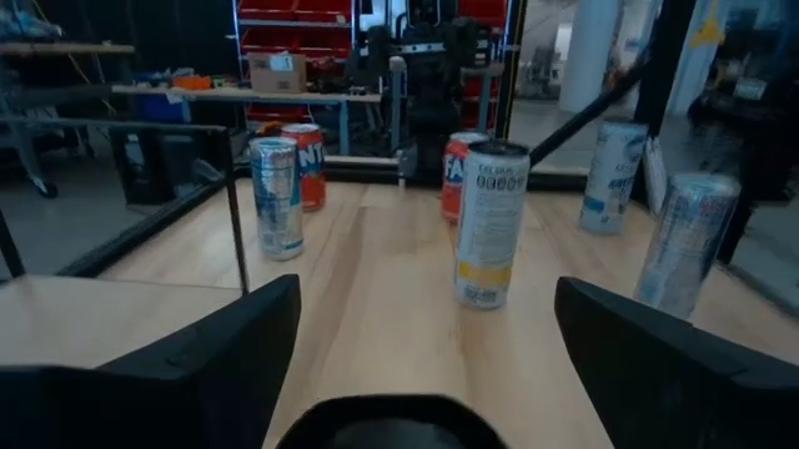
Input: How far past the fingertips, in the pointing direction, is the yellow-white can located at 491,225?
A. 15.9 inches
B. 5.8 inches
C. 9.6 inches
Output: C. 9.6 inches
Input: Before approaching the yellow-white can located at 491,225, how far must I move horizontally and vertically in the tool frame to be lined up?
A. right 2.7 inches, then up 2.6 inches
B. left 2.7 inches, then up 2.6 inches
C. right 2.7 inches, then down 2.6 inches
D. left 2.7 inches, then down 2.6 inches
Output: C. right 2.7 inches, then down 2.6 inches
